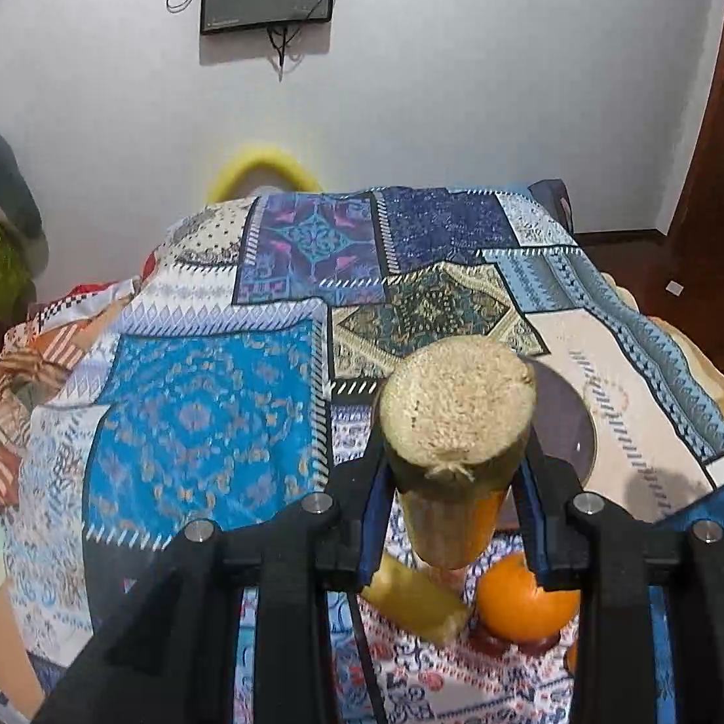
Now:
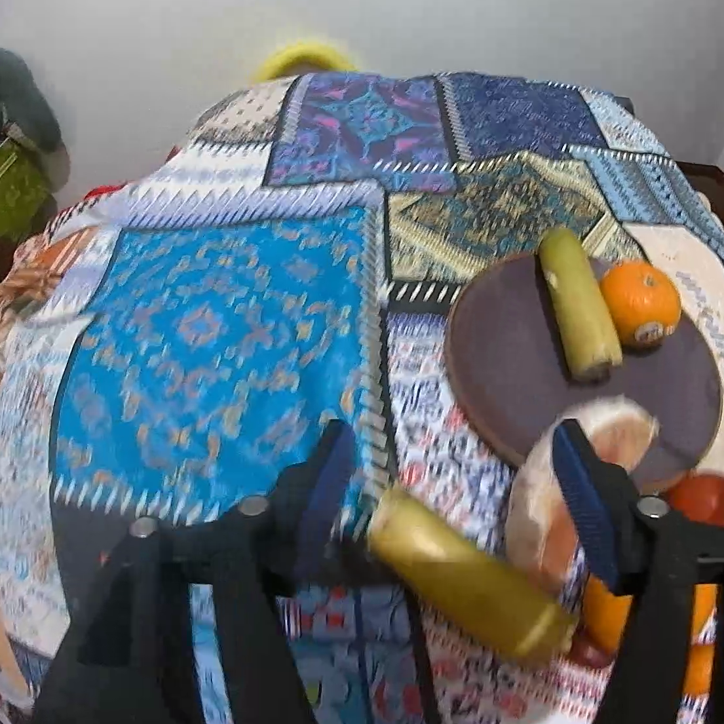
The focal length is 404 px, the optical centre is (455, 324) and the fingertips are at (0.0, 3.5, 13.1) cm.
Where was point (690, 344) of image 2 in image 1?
[573, 409]
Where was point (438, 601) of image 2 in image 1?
[378, 601]
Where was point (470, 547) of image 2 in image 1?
[398, 563]
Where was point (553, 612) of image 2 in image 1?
[462, 609]
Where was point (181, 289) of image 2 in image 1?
[177, 388]
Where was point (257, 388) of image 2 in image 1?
[240, 460]
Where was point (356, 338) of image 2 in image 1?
[308, 423]
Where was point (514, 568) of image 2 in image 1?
[429, 577]
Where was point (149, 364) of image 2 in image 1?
[160, 443]
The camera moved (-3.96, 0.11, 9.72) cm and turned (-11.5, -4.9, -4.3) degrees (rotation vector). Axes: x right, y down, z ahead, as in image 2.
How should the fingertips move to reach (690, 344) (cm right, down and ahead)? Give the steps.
Same point in image 1: (573, 409)
Lens distortion: too large to triangulate
Estimated depth: about 26.6 cm
Right of the camera: about 17.6 cm
Down from the camera: about 1.5 cm
From the fingertips = (right, down, depth) - fingertips = (17.6, 1.5, 26.6) - (0.0, 3.5, 13.1) = (17.6, -2.0, 13.5) cm
Would closing now pinch that exact spot? no
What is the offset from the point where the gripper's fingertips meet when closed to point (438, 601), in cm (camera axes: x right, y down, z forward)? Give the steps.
Same point in image 1: (378, 601)
Lens distortion: too large to triangulate
Estimated depth: about 14.7 cm
Right of the camera: about -0.7 cm
Down from the camera: about 12.2 cm
From the fingertips = (right, down, depth) - fingertips = (-0.7, 12.2, 14.7) - (0.0, 3.5, 13.1) = (-0.7, 8.7, 1.6) cm
Would closing now pinch that exact spot? no
